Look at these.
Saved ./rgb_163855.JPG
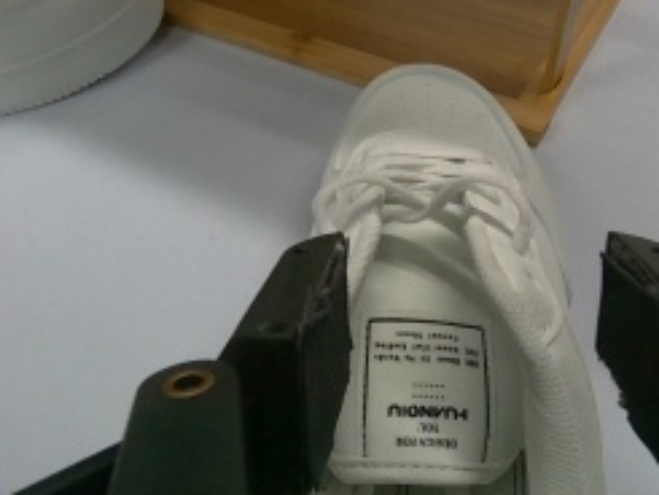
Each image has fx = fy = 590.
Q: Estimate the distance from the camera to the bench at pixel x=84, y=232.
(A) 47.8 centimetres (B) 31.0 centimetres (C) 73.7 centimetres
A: B
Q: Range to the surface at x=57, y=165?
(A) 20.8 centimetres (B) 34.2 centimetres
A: B
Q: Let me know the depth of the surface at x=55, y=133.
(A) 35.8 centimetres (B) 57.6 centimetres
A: A
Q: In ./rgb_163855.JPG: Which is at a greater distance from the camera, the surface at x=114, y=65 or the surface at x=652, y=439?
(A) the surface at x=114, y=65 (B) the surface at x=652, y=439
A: A
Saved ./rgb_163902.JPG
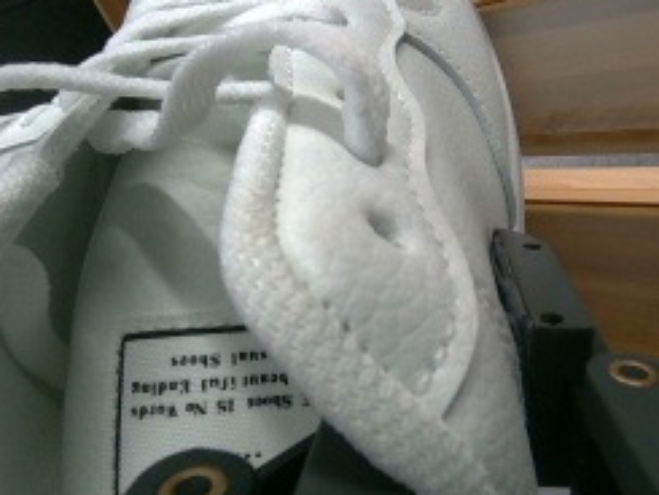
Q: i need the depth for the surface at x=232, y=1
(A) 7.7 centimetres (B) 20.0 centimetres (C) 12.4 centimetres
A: C
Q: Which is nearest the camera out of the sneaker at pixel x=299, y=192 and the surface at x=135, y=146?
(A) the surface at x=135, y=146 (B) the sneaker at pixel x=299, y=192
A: B
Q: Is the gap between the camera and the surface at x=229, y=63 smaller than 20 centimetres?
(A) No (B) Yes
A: B
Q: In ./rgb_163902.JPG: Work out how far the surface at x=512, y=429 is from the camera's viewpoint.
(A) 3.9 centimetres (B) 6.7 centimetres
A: B
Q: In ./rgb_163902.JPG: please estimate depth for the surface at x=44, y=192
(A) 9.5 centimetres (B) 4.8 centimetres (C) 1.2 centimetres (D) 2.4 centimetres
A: A
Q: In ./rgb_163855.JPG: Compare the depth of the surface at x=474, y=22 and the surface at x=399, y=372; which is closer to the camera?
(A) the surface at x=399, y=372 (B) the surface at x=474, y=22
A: A
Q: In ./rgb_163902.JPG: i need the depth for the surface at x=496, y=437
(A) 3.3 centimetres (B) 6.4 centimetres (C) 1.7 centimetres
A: B
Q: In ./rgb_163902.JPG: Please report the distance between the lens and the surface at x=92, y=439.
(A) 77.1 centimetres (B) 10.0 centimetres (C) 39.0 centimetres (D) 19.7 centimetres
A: B
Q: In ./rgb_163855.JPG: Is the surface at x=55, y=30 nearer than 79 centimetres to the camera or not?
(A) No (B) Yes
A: B
